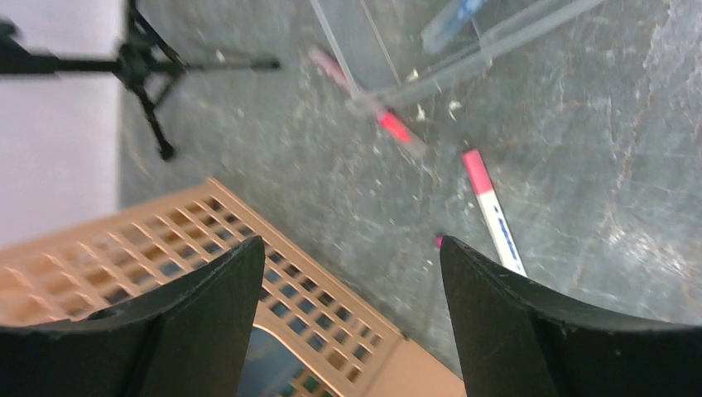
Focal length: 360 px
The sideways direction that takes the gripper away from the pink marker @ (488, 203) is left.
Shifting the pink marker @ (488, 203) onto where the pink pen @ (398, 130) is means going, along the camera's axes, 6 cm to the left, 5 cm up and 2 cm forward.
